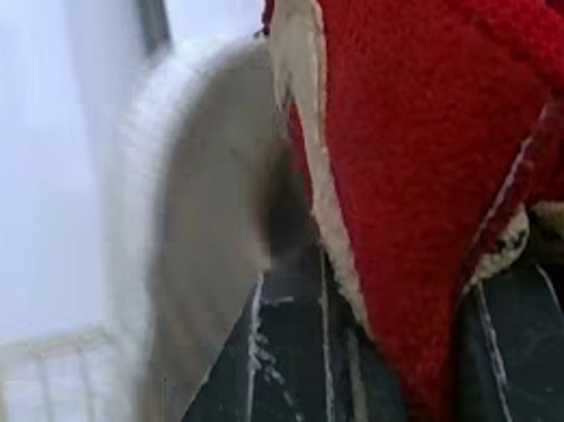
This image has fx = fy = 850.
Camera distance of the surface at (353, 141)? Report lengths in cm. 7.5 centimetres
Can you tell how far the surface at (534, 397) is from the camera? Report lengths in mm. 64 millimetres
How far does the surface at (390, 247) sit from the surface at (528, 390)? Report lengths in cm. 1.6 centimetres
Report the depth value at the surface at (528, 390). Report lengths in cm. 6.5 centimetres
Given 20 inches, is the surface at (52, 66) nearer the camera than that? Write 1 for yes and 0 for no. 0
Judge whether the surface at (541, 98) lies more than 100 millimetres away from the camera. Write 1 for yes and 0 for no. 0
